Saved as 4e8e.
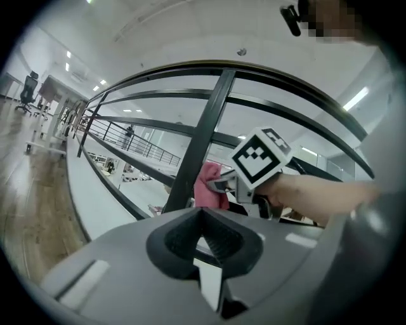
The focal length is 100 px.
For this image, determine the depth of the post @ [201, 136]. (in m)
0.26 meters
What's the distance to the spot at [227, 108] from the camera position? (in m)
3.55 meters
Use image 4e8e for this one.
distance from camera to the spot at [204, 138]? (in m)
0.25 meters
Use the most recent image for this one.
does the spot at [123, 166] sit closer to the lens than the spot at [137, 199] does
no
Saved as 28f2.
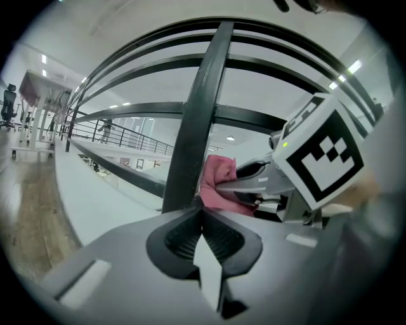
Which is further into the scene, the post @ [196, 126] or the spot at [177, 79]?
the spot at [177, 79]
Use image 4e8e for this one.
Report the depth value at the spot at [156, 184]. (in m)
1.82 meters
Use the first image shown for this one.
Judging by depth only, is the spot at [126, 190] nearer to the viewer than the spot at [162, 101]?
yes
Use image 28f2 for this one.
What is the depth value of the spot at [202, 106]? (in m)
0.15 meters
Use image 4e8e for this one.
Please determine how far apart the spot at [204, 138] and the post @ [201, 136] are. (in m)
0.01 meters
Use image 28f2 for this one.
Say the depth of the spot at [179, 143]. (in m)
0.16 meters
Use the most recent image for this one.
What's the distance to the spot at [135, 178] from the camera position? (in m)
0.19 meters
